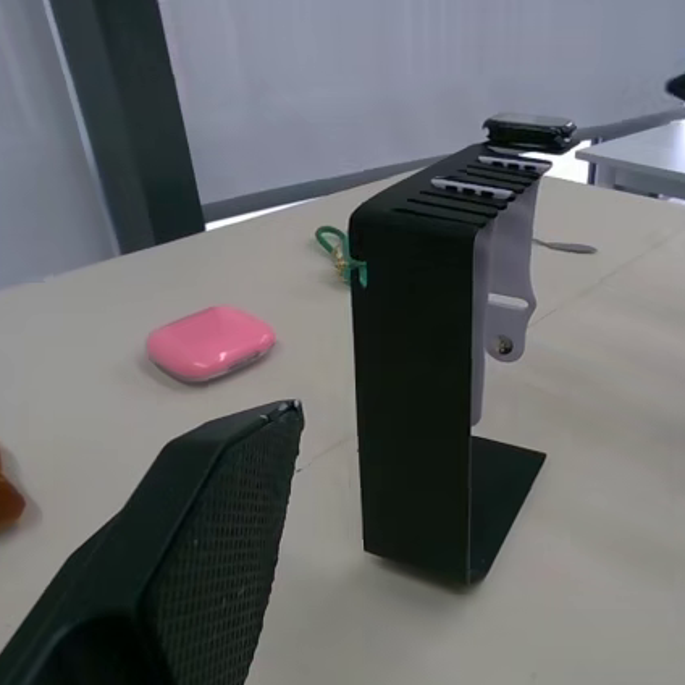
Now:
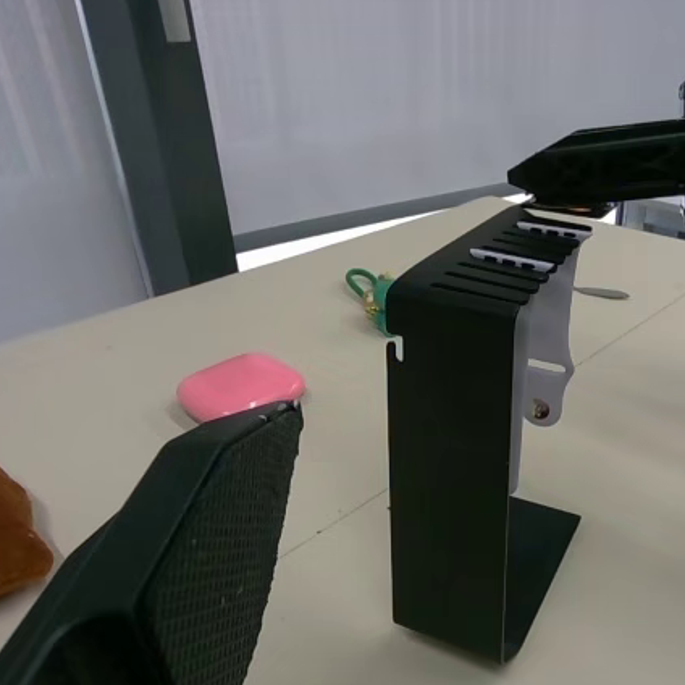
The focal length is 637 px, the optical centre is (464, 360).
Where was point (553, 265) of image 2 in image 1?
[512, 193]
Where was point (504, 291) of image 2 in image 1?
[463, 215]
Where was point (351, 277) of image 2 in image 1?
[320, 234]
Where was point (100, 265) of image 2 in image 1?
[63, 227]
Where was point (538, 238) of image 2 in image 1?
[499, 170]
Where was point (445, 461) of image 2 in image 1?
[408, 385]
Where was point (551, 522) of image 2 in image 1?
[516, 460]
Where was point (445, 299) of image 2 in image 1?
[404, 223]
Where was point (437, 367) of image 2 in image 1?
[398, 291]
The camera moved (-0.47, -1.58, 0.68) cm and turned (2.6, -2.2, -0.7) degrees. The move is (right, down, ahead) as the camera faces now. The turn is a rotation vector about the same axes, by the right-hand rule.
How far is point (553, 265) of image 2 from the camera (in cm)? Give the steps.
In image 1: (512, 193)
Lens distortion: small
Corrected for the turn = (512, 193) rotated by (-2.6, 2.2, 0.7) degrees = (538, 224)
Shift in y = 224 - 265 = -41 px
Pixels from centre = 224 - 360 = -136 px
Depth = (focal length * move down - pixels from centre * move ahead) / shift = (637 * (-1.58) - (-136) * 0.68) / (-41) = (-1006.46 - (-92.48)) / (-41) = -913.98 / (-41) = 22.3 cm
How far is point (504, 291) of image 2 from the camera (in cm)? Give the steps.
In image 1: (463, 215)
Lens distortion: small
Corrected for the turn = (463, 215) rotated by (-2.6, 2.2, 0.7) degrees = (489, 245)
Shift in y = 245 - 291 = -46 px
Pixels from centre = 245 - 360 = -115 px
Depth = (focal length * move down - pixels from centre * move ahead) / shift = (637 * (-1.58) - (-115) * 0.68) / (-46) = (-1006.46 - (-78.2)) / (-46) = -928.26 / (-46) = 20.2 cm
